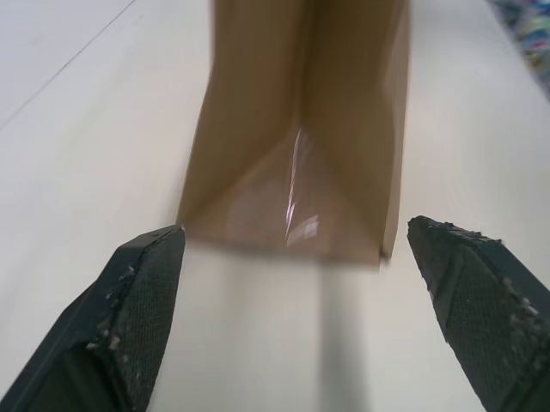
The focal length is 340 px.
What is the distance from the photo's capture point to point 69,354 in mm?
55

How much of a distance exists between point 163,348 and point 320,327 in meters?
0.088

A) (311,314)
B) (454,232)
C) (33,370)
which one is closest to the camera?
(33,370)

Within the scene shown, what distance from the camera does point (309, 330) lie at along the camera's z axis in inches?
6.09

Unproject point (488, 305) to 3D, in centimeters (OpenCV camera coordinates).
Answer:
(4.3, 2.0, 6.8)

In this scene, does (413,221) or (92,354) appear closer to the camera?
(92,354)

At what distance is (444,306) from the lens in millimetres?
84

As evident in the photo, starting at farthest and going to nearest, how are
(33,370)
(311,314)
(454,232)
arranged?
(311,314), (454,232), (33,370)

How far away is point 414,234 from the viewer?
100mm

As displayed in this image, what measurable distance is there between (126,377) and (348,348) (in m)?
0.111

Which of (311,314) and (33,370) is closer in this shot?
(33,370)

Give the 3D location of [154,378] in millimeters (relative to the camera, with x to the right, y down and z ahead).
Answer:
(-27, 38, 75)

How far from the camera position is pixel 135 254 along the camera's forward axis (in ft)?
0.236

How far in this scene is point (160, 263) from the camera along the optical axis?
0.080m

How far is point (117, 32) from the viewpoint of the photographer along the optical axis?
30.5 centimetres

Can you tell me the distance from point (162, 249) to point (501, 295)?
72 mm

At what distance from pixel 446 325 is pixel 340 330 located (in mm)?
78

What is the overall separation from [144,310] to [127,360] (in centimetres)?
1.1

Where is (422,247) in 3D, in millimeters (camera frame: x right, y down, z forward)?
(41, 11, 95)

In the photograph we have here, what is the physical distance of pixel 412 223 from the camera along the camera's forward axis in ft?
0.332

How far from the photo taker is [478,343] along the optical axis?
71 millimetres
